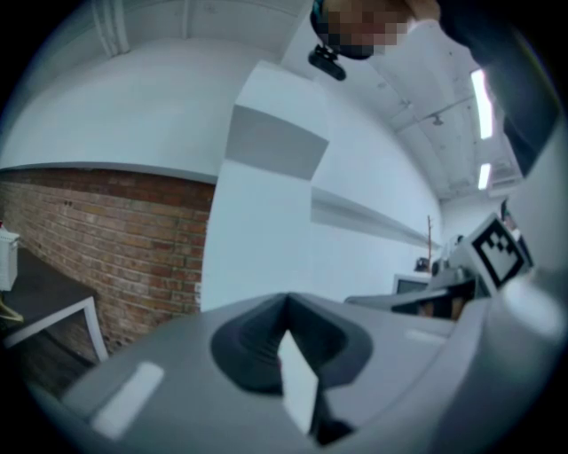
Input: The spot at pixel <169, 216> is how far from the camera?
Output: It's about 525 mm away.
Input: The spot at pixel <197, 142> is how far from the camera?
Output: Its depth is about 485 mm.
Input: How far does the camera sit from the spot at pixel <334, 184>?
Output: About 738 mm from the camera.
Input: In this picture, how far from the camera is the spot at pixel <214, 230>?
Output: The depth is 442 mm.
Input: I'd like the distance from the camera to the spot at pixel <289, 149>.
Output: The camera is 508 mm from the spot at pixel <289, 149>.
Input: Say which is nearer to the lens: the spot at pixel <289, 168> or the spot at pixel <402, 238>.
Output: the spot at pixel <289, 168>
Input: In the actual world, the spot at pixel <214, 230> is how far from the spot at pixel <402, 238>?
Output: ~2040 mm
